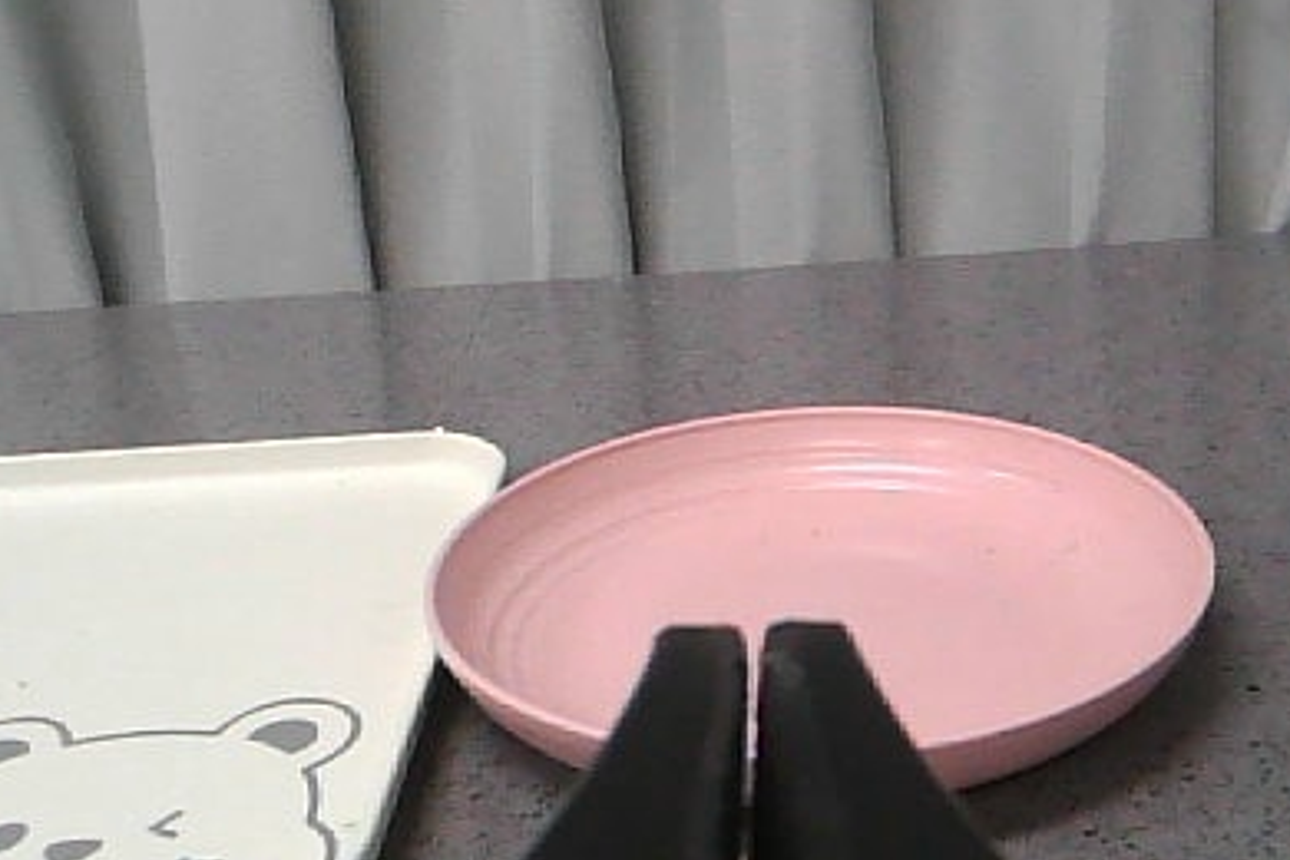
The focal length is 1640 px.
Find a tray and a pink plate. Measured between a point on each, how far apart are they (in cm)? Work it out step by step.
Tray: at (54, 719), depth: about 40.6 cm
Pink plate: at (1017, 577), depth: about 44.2 cm
Difference in the image plane: about 24.4 cm
Depth difference = 44.2 - 40.6 = 3.6 cm
Total distance = sqrt(difference in the image plane^2 + depth difference^2) = sqrt(24.4^2 + 3.6^2) = 24.7 cm
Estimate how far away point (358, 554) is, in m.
0.485
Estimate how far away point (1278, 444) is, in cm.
54.0
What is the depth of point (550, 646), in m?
0.416
